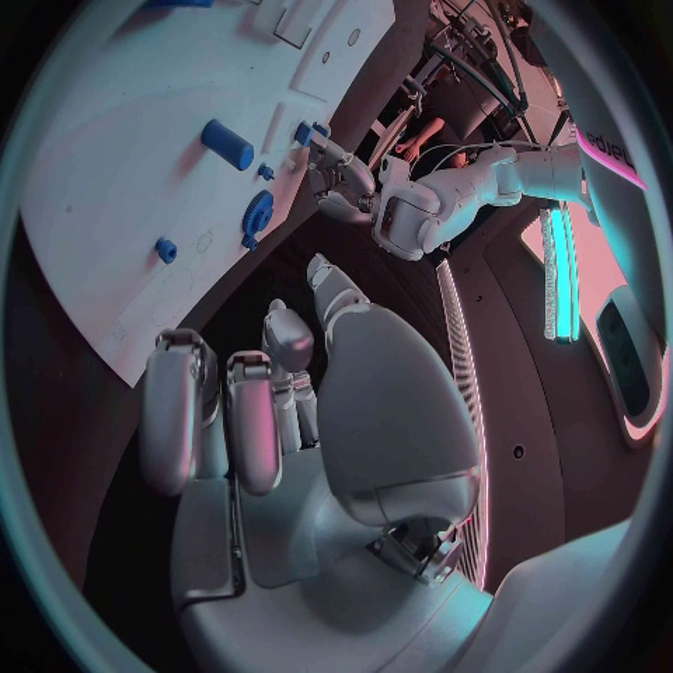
<question>Out of the point at (205, 178) and the point at (405, 300), which one is the farther away?
1. the point at (405, 300)
2. the point at (205, 178)</question>
<answer>1</answer>
<question>Out of the point at (213, 268) and the point at (196, 262), which one is the farther away?
1. the point at (196, 262)
2. the point at (213, 268)</question>
<answer>2</answer>
<question>Out of the point at (417, 317) and the point at (241, 199), which one is the farther away?
1. the point at (241, 199)
2. the point at (417, 317)</question>
<answer>2</answer>
<question>What's the range from the camera to the point at (295, 181)?
1. 0.565 meters
2. 0.316 meters
3. 1.800 meters
4. 1.008 meters</question>
<answer>2</answer>
<question>Roughly how far is the point at (295, 181) from the point at (241, 199) in the actual scene?
1. 0.364 meters
2. 0.168 meters</question>
<answer>2</answer>
